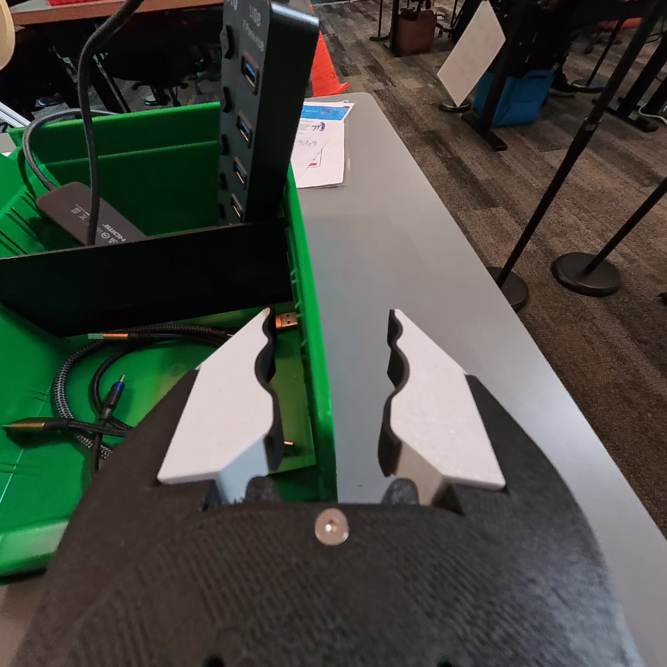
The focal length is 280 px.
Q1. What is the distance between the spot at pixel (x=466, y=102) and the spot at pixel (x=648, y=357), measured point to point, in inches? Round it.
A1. 93 inches

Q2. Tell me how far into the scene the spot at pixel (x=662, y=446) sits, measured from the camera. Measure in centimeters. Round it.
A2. 80 centimeters

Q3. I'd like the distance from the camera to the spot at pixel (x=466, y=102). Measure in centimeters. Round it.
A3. 227 centimeters

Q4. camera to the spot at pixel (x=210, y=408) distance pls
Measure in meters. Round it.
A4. 0.08 meters

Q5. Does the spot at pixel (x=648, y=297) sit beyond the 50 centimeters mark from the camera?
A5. yes

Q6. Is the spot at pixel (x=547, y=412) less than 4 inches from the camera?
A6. no

